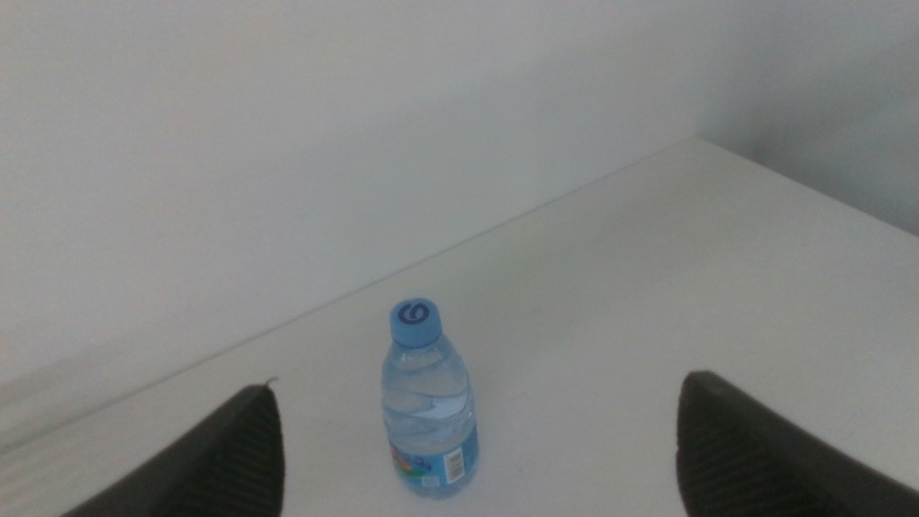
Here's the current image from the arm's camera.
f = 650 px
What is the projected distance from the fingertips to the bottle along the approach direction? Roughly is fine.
Still 10 in.

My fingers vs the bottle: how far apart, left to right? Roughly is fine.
Approximately 1 in left.

